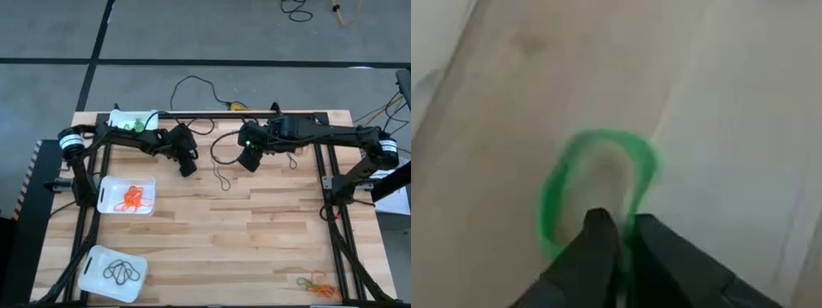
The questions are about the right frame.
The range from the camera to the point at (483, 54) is 112mm.
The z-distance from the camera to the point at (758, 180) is 115mm.
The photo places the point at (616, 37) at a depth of 116mm.
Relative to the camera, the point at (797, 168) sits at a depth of 116mm.
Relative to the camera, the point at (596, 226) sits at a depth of 98mm.
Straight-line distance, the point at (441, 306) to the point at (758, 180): 76mm.
